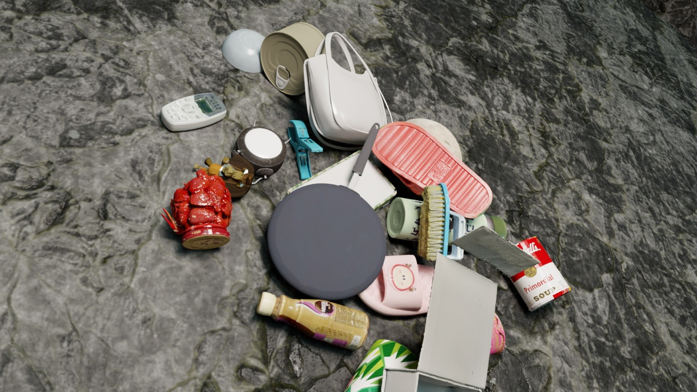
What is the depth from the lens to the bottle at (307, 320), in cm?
74.8
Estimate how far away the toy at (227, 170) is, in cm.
82.9
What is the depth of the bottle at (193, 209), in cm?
76.1
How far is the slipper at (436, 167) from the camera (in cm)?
93.0
